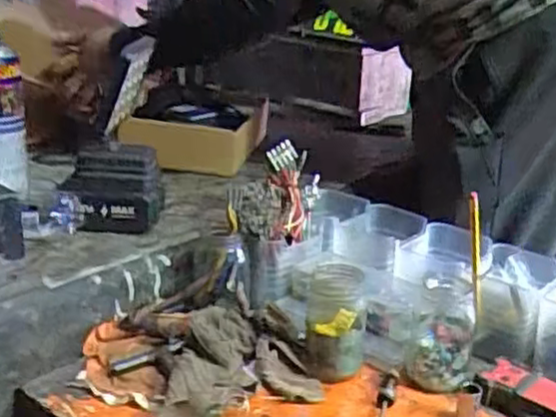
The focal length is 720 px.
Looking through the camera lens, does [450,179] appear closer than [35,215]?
No

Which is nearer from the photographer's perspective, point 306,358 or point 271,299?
point 306,358

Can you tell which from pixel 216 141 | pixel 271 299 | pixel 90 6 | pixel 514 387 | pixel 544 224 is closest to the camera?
pixel 514 387

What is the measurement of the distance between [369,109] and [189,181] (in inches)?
18.85

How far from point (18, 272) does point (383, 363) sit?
0.378 meters

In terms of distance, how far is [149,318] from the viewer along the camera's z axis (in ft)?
2.565

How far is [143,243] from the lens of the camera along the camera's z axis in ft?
2.795

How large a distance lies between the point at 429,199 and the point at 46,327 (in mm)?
546

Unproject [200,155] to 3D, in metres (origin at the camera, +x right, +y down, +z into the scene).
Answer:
(-0.114, -0.079, 1.077)

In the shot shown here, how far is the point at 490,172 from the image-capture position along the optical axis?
90.4 centimetres

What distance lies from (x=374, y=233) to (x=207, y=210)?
0.715 feet

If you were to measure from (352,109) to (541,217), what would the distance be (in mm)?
593

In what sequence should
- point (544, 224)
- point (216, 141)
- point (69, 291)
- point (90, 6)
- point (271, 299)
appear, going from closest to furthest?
1. point (69, 291)
2. point (271, 299)
3. point (544, 224)
4. point (216, 141)
5. point (90, 6)

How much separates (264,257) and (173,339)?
14.5cm

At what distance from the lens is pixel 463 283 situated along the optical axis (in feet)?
2.330

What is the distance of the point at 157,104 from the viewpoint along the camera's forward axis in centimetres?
126.0

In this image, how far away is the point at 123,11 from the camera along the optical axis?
1.424m

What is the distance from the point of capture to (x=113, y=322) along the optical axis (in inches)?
30.65

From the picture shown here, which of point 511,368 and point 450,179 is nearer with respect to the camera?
point 511,368

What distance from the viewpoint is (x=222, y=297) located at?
82.7 cm

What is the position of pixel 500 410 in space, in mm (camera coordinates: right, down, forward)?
(215, 196, 686)

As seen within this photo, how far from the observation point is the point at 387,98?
1.501 metres

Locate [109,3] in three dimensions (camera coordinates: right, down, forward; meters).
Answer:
(-0.326, -0.398, 1.433)
